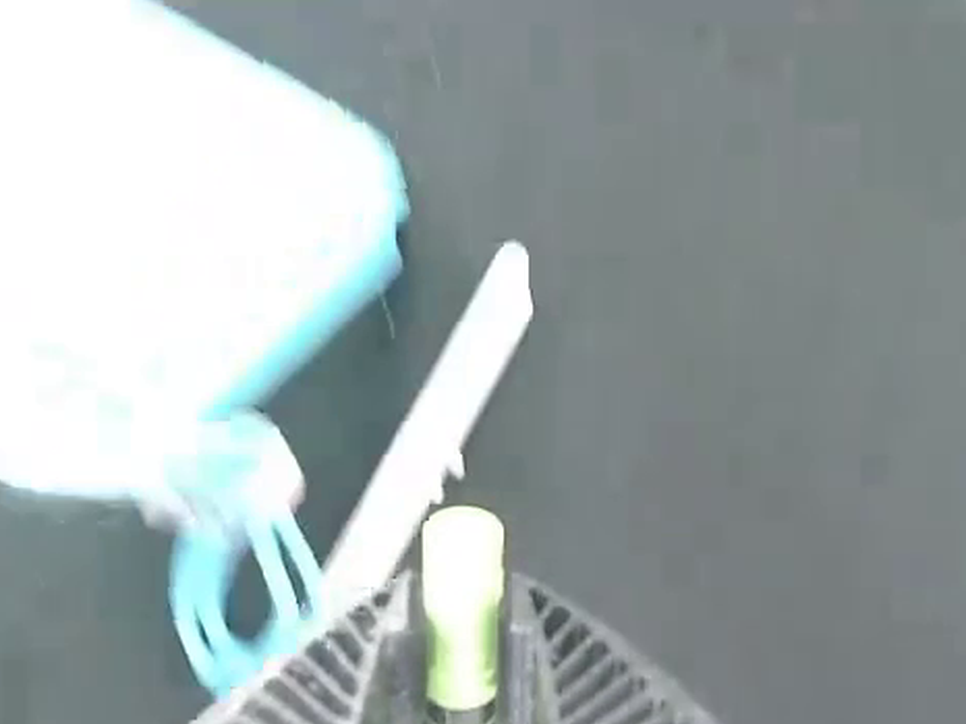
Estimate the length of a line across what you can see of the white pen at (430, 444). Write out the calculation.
Real size ≈ 2.5 cm
Edge pixels: (398, 427), (462, 462)
Apparent size = √((462 - 398)² + (462 - 427)²) = 73 px
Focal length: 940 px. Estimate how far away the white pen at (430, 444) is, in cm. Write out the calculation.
Depth = focal length × real size / apparent size = 940 × 2.5 / 73 = 32.2 cm
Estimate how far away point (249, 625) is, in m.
0.304
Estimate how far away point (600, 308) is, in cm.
35.1
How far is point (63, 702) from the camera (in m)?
0.287
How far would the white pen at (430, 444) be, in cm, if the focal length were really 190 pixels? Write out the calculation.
Depth = focal length × real size / apparent size = 190 × 2.5 / 73 = 6.5 cm
